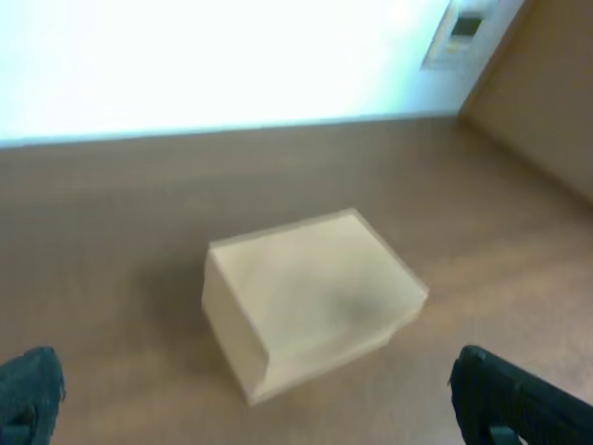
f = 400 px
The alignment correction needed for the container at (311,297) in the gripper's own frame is 4.8 centimeters right and 16.4 centimeters down.
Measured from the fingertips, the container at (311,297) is 30.2 centimeters away.
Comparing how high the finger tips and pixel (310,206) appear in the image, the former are lower.
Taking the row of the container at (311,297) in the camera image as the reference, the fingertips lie below it.
